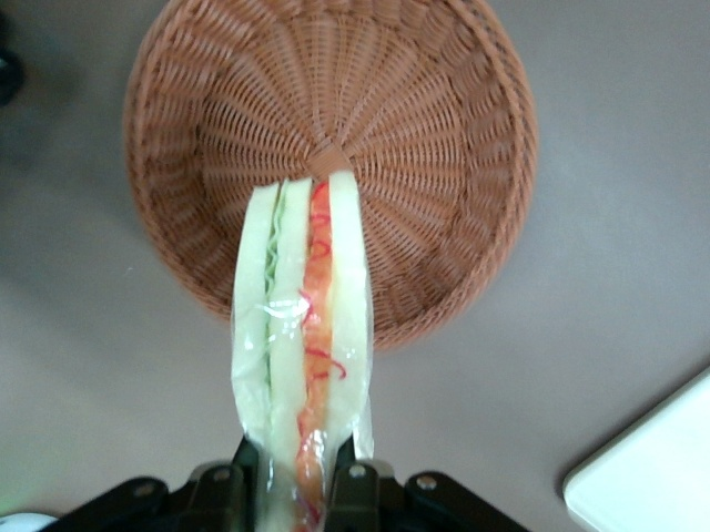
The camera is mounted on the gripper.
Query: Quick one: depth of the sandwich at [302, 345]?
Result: Looks like 5.3 in.
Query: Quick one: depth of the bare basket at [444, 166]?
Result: Looks like 13.1 in.
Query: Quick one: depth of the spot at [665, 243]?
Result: Looks like 14.1 in.
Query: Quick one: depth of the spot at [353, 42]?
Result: Looks like 12.3 in.
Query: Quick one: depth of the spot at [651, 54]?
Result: Looks like 12.5 in.
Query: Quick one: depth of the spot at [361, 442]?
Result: Looks like 5.4 in.
